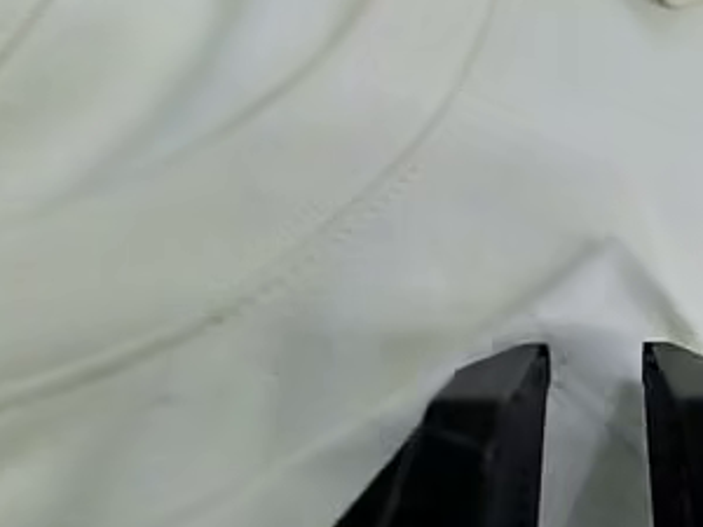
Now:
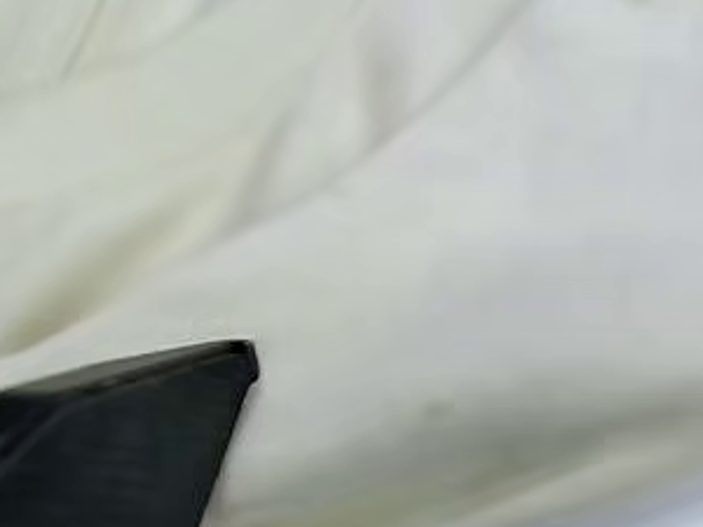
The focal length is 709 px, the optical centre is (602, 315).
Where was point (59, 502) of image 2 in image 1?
on the gripper
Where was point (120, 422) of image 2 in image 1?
on the gripper
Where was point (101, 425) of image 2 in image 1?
on the gripper
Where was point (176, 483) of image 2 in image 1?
on the gripper
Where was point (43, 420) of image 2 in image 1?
on the gripper
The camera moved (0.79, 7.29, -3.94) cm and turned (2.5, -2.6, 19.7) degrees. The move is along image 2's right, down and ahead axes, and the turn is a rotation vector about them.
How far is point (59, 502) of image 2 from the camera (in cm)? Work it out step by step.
In image 1: it moves with the camera, so can't triangulate
Depth ≈ 6.5 cm
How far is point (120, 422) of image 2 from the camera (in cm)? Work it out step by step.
In image 1: it moves with the camera, so can't triangulate
Depth ≈ 7.3 cm
